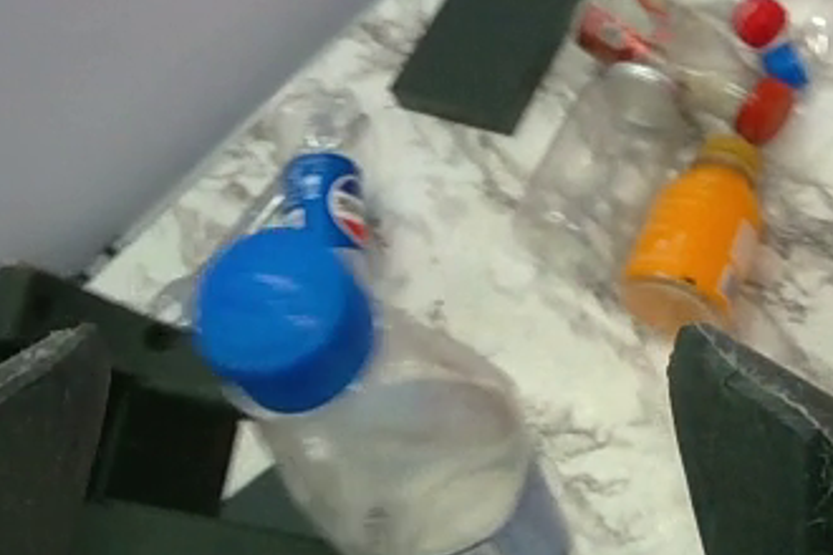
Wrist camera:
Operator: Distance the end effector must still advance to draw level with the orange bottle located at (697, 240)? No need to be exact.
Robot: For the fingertips to be even with the orange bottle located at (697, 240), the arm must advance 0.26 metres.
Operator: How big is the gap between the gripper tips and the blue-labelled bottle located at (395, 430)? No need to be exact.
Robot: The separation between the fingertips and the blue-labelled bottle located at (395, 430) measures 0.05 metres.
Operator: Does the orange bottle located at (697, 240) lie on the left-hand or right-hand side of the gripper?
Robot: Aligning the TCP with the orange bottle located at (697, 240) requires a shift to the right.
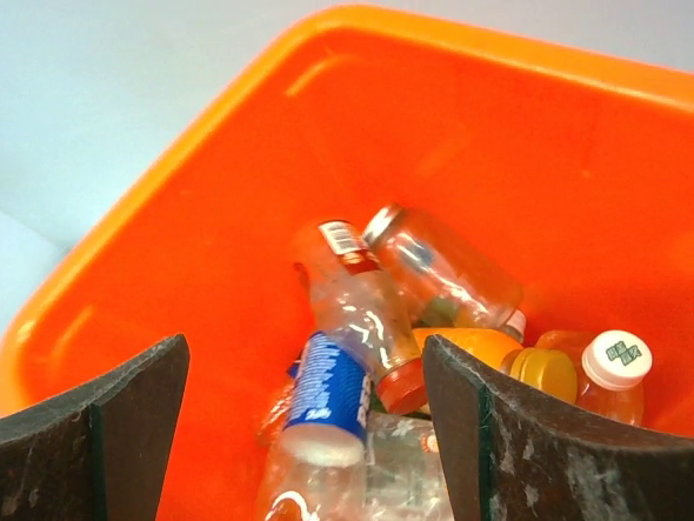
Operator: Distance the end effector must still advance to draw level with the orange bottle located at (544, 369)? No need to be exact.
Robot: For the fingertips to be even with the orange bottle located at (544, 369), the arm must advance 0.05 metres.
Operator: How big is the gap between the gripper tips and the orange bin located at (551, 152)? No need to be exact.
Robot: The separation between the fingertips and the orange bin measures 0.17 metres.
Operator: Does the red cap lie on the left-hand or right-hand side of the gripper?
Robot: Aligning the TCP with the red cap requires a shift to the right.
